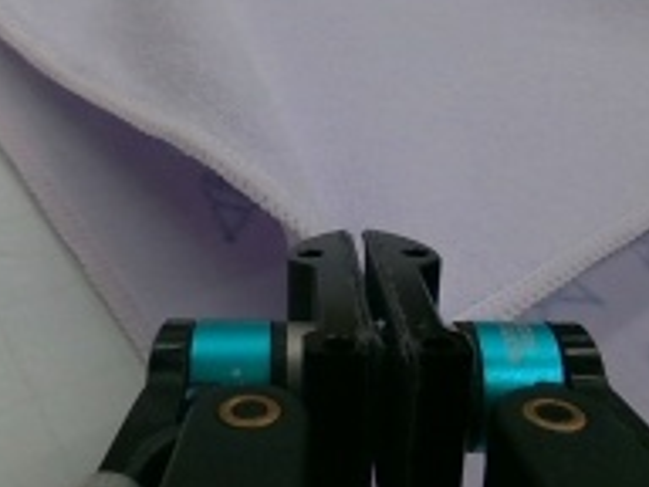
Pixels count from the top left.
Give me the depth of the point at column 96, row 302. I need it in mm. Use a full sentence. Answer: The point at column 96, row 302 has a depth from the camera of 162 mm.
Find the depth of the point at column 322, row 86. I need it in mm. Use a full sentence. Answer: The camera sees the point at column 322, row 86 at a depth of 228 mm.
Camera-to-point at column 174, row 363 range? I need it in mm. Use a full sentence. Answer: From where the picture was taken, the point at column 174, row 363 is about 83 mm away.
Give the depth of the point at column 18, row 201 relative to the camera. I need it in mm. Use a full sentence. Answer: The photo places the point at column 18, row 201 at a depth of 175 mm.
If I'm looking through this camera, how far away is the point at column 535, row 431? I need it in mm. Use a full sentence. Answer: From the look of it, the point at column 535, row 431 is 69 mm from the camera.
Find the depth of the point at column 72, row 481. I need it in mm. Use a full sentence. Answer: In camera coordinates, the point at column 72, row 481 has a depth of 134 mm.
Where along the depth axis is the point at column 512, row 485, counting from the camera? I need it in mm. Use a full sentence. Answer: The distance between the camera and the point at column 512, row 485 comes out to 69 mm.
